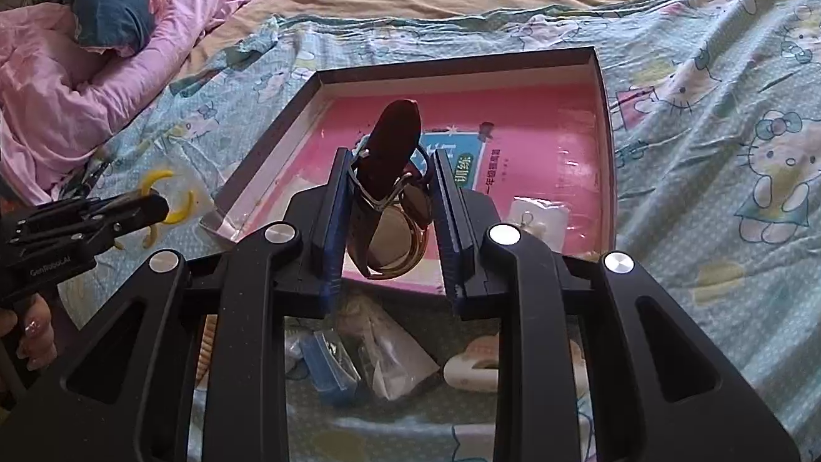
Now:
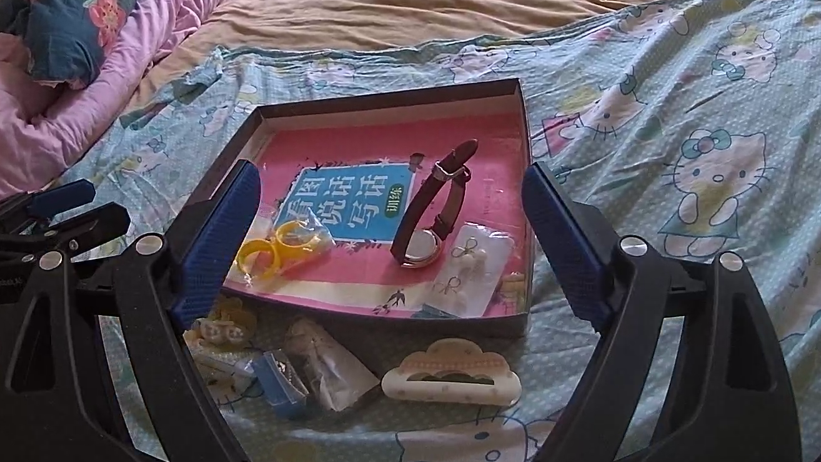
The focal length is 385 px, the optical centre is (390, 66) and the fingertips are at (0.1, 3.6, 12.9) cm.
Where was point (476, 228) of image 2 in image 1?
[531, 202]
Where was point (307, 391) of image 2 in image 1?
[359, 376]
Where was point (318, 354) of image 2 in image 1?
[374, 336]
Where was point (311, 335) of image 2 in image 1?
[368, 314]
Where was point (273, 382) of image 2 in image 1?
[321, 365]
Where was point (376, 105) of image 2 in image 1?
[442, 72]
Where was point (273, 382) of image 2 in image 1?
[322, 365]
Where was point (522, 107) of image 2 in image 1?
[598, 76]
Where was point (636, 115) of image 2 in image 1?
[710, 91]
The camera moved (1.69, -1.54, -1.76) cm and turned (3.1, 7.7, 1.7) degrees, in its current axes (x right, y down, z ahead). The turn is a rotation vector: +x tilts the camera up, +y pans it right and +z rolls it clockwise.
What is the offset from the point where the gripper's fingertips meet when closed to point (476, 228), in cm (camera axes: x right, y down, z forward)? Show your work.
Match in image 1: (531, 202)
Lens distortion: too large to triangulate
Estimated depth ~ 24.6 cm
Right of the camera ~ 6.0 cm
Down from the camera ~ 11.3 cm
Offset = (right, down, depth) - fingertips = (6.0, 11.3, 24.6) - (0.1, 3.6, 12.9) = (5.9, 7.7, 11.7) cm
Between the fingers? no
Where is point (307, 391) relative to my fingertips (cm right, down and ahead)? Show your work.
Match in image 1: (359, 376)
Lens distortion: too large to triangulate
Estimated depth ~ 16.0 cm
Right of the camera ~ -4.8 cm
Down from the camera ~ 19.0 cm
Offset = (right, down, depth) - fingertips = (-4.8, 19.0, 16.0) - (0.1, 3.6, 12.9) = (-4.9, 15.4, 3.1) cm
Between the fingers? no
